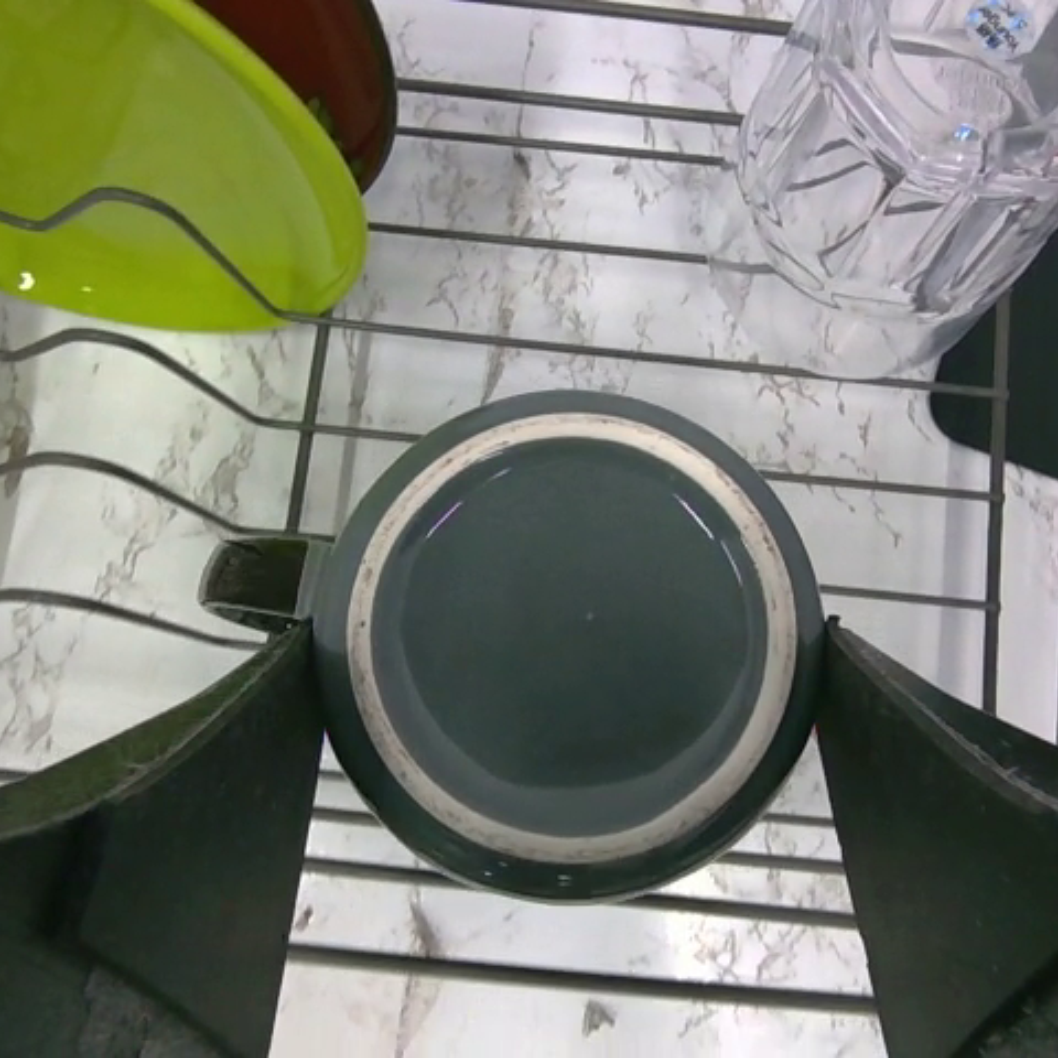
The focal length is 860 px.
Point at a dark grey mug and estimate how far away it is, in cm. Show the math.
Pixel: (563, 607)
Opposite edges: (409, 451), (730, 843)
Apparent size = √((730 − 409)² + (843 − 451)²) = 507 px
Physical size ≈ 7.8 cm
Distance from the camera = focal length × physical size / apparent size = 860 × 7.8 / 507 = 13.2 cm
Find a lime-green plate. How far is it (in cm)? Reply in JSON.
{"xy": [166, 137], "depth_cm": 17.3}
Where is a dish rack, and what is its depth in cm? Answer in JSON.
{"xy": [754, 992], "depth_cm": 23.7}
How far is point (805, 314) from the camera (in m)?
0.214
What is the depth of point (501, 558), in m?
0.135
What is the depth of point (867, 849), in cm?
12.0
